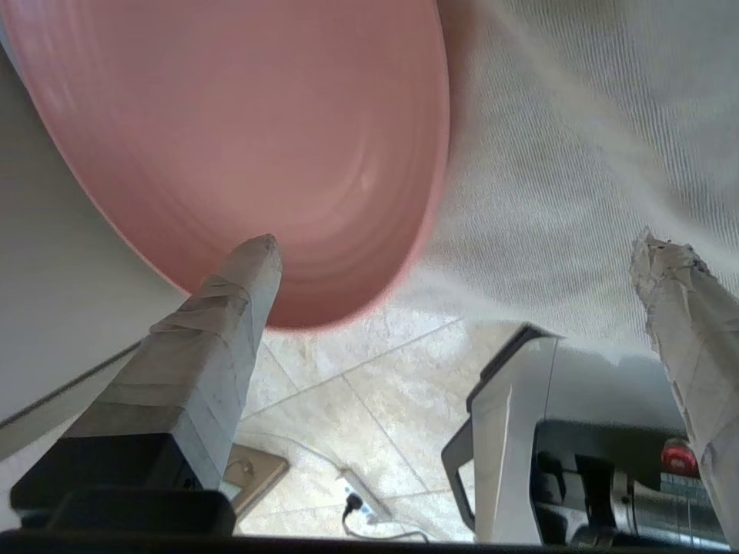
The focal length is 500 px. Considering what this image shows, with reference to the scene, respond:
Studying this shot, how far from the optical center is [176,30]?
8.17 inches

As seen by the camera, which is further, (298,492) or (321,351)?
(298,492)

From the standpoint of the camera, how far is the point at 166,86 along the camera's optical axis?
0.731 feet

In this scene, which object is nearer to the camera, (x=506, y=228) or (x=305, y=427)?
(x=506, y=228)

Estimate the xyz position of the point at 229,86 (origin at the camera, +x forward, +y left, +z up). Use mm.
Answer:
(207, 56, 77)

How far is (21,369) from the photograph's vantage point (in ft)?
0.867

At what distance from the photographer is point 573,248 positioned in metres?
0.141

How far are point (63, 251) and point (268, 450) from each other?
126.0cm

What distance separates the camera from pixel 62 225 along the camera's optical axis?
278mm

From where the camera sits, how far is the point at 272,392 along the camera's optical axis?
49.43 inches

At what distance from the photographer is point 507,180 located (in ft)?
0.466

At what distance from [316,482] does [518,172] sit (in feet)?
4.443

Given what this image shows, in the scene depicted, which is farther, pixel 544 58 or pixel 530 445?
pixel 530 445

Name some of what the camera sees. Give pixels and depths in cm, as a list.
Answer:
- plate (233, 116): 21.3 cm

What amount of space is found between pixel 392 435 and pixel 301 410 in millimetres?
272

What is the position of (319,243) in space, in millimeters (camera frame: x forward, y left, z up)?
(198, 19, 13)

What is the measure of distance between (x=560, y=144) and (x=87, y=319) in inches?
10.44

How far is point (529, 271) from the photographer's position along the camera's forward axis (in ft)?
0.510
